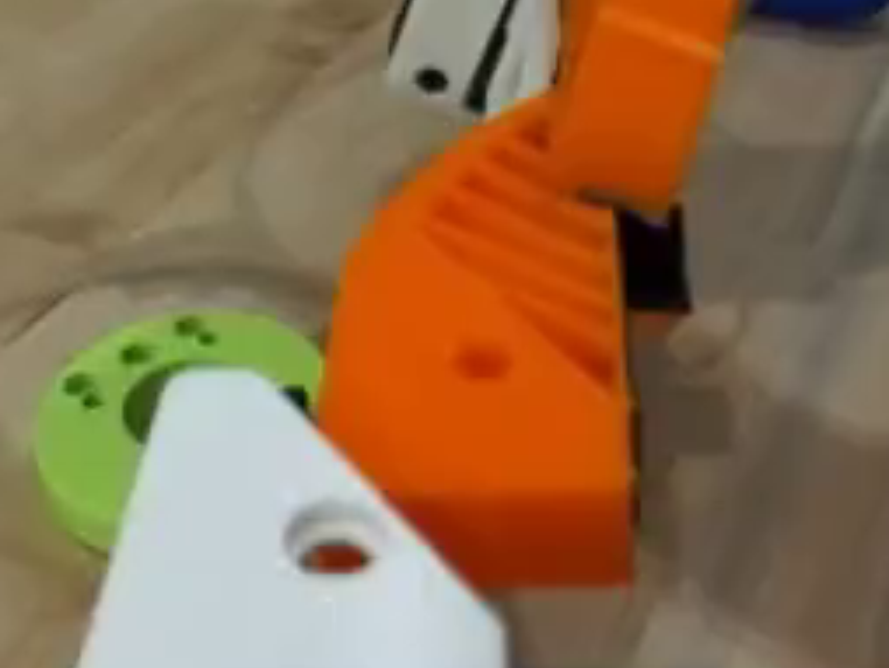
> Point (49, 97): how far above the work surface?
It's 0 millimeters up.
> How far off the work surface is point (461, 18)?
Its height is 160 millimeters.
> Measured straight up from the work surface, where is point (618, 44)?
Its height is 207 millimeters.
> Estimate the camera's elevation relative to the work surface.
It's 289 millimeters up.
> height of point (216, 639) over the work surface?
It's 193 millimeters up.
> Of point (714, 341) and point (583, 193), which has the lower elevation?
Point (714, 341) is lower.
